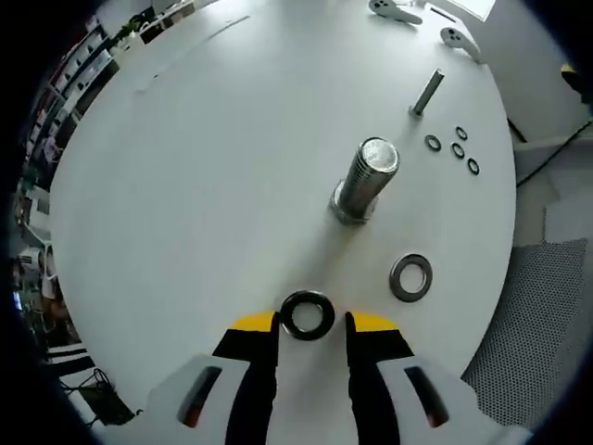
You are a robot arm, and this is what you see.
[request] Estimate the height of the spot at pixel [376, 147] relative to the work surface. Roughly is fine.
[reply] 7 cm.
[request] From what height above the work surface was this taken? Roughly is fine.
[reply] 13 cm.
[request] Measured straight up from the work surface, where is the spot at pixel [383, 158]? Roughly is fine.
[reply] 7 cm.
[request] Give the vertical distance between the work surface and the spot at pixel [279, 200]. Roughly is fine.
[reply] 0 cm.
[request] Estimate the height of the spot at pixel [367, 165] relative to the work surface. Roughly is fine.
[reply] 6 cm.
